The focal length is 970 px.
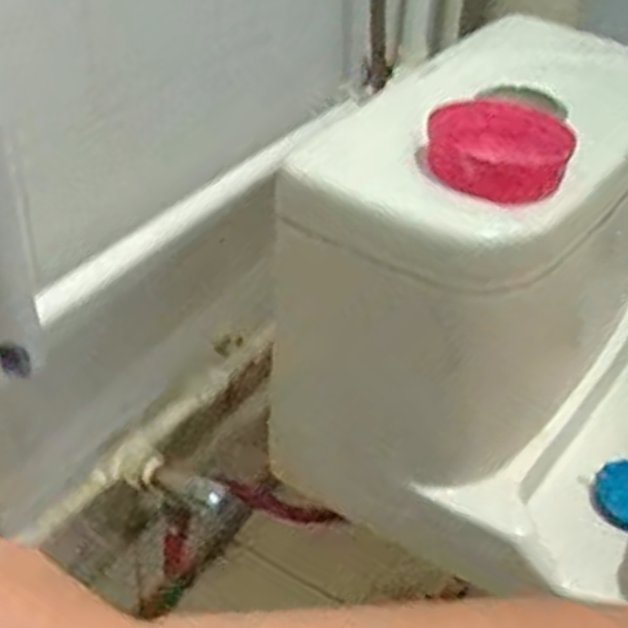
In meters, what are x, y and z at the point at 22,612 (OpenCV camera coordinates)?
(-0.096, 0.098, 0.326)

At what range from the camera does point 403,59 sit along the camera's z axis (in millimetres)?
1141

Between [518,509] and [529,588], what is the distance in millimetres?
97

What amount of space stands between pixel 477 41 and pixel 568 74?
0.10m

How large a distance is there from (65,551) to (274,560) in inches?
12.47

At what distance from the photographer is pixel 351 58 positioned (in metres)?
1.04

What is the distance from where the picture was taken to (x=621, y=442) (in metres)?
0.83

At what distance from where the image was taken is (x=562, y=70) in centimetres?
82.7

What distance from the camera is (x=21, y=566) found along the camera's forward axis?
13.49 inches

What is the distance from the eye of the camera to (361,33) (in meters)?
1.03

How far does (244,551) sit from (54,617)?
2.678 ft

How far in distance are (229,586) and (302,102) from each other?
1.840ft

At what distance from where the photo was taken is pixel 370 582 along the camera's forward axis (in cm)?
113.1

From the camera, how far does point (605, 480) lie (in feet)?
2.36

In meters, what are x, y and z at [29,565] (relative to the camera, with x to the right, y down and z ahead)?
(-0.099, 0.088, 0.346)

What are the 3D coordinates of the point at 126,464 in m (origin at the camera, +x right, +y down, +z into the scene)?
(-0.165, 0.133, 0.871)

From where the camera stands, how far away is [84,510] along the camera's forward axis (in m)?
0.87
